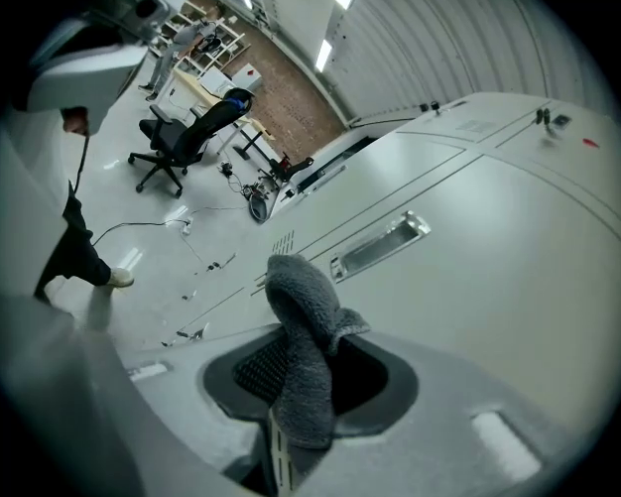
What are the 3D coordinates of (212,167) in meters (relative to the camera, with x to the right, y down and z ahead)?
(-1.433, -1.193, 1.822)

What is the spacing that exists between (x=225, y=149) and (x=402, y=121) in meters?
3.088

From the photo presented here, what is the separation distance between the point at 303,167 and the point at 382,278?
11.345 ft

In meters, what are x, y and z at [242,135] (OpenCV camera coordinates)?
(-1.864, -3.091, 3.336)

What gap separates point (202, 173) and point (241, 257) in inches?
76.88

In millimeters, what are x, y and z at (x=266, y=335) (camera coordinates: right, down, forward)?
(-26, 52, 79)

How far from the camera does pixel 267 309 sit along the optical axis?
19.4cm

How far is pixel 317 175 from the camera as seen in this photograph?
10.724 ft

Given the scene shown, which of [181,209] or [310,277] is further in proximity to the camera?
[181,209]

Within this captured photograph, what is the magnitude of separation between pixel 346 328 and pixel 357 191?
0.219 m

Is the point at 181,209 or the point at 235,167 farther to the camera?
the point at 235,167

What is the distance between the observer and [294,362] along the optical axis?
78 mm

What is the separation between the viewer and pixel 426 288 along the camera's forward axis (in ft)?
0.296

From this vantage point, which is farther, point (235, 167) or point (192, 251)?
point (235, 167)

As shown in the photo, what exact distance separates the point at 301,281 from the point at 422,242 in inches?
4.27

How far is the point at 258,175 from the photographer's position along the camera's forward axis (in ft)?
9.738

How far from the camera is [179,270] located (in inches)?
35.35

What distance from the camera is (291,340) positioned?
85mm

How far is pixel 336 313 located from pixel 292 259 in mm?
45

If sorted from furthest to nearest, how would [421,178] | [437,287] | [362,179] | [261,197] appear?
[261,197]
[362,179]
[421,178]
[437,287]

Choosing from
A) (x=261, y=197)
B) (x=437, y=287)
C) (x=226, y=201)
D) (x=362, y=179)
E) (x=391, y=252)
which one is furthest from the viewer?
(x=261, y=197)

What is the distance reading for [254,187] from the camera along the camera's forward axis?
237.8 centimetres

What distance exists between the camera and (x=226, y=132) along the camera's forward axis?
2659 mm
